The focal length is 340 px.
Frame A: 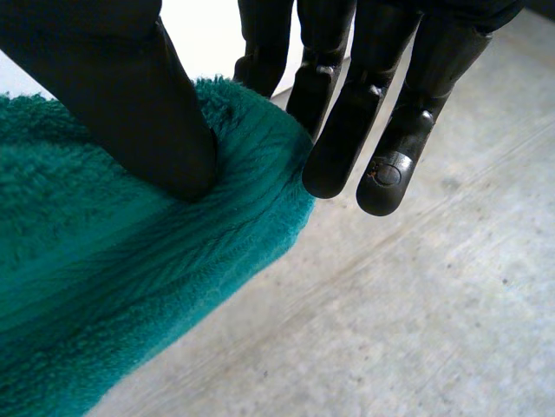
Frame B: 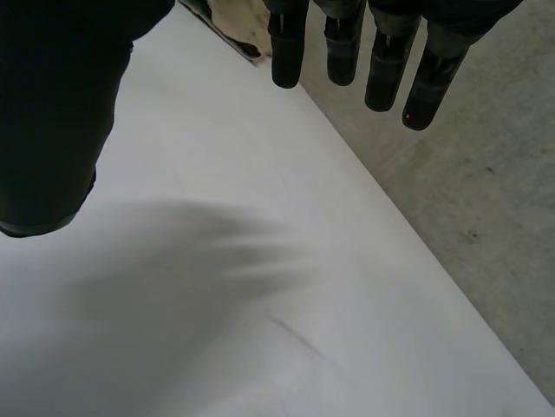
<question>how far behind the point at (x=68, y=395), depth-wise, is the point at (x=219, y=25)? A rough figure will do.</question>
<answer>47 centimetres.</answer>
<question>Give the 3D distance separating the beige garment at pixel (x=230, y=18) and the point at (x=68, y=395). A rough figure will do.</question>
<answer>64 centimetres.</answer>
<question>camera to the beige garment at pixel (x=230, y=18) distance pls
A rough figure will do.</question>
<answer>61 centimetres.</answer>
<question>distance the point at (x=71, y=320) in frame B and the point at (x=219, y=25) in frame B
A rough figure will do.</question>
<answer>58 centimetres.</answer>
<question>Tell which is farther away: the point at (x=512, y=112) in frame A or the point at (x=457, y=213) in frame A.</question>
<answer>The point at (x=512, y=112) in frame A.</answer>
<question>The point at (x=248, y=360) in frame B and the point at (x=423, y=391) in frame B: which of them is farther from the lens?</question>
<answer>The point at (x=423, y=391) in frame B.</answer>
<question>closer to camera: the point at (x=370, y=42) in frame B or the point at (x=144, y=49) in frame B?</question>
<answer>The point at (x=144, y=49) in frame B.</answer>
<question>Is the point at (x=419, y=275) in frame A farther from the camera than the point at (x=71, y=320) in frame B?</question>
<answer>Yes.</answer>
